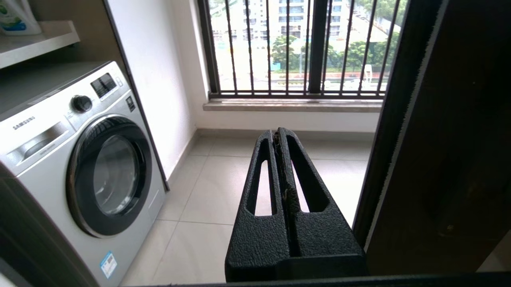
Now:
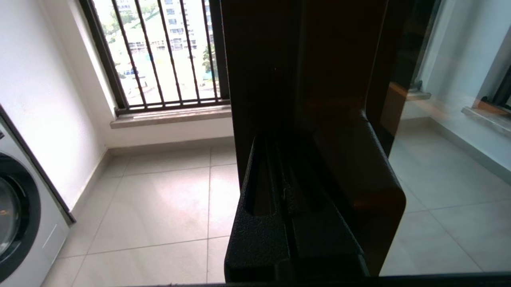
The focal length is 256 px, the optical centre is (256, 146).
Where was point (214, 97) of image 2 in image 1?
[303, 90]
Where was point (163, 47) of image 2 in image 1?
[262, 36]
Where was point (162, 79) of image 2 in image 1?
[255, 67]
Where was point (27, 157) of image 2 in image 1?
[145, 127]
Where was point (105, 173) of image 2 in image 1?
[193, 151]
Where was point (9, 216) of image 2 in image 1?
[132, 176]
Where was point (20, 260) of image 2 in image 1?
[136, 215]
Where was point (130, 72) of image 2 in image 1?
[228, 59]
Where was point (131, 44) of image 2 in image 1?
[231, 31]
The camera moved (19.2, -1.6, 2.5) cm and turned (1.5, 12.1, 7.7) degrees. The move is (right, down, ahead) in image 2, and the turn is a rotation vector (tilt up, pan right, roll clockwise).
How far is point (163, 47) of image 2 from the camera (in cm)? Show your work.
In image 1: (262, 36)
Lens distortion: small
With the camera's turn undone = (262, 36) rotated by (-1.5, -12.1, -7.7) degrees = (193, 45)
Shift in x = 193 - 163 = 30 px
Pixels from centre = 193 - 256 = -63 px
Depth = (focal length · move right - pixels from centre · move ahead) / shift = (256 · 19.2 - (-63) · 2.5) / 30 = (4915.2 - (-157.5)) / 30 = 5072.7 / 30 = 169.1 cm
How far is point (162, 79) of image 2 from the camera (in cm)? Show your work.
In image 1: (255, 67)
Lens distortion: small
With the camera's turn undone = (255, 67) rotated by (-1.5, -12.1, -7.7) degrees = (190, 77)
Shift in x = 190 - 162 = 28 px
Pixels from centre = 190 - 256 = -66 px
Depth = (focal length · move right - pixels from centre · move ahead) / shift = (256 · 19.2 - (-66) · 2.5) / 28 = (4915.2 - (-165)) / 28 = 5080.2 / 28 = 181.4 cm
